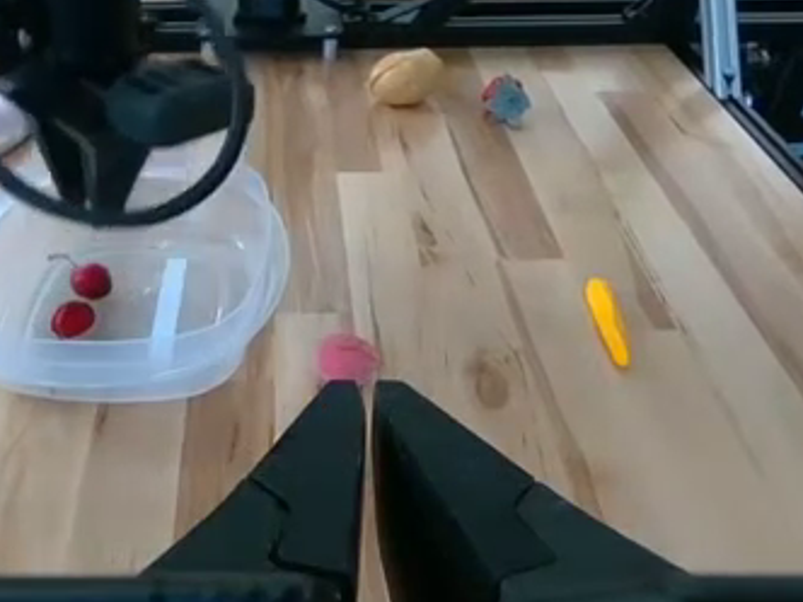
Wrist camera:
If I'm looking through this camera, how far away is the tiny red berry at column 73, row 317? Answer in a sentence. Judging by eye, the tiny red berry at column 73, row 317 is 426 millimeters from the camera.
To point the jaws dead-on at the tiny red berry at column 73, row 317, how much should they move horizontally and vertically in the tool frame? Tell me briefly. Go 139 millimeters left and 106 millimeters down.
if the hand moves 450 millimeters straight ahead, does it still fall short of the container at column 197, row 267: no
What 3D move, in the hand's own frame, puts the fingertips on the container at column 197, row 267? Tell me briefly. It's 78 millimeters left, 95 millimeters down and 350 millimeters forward.
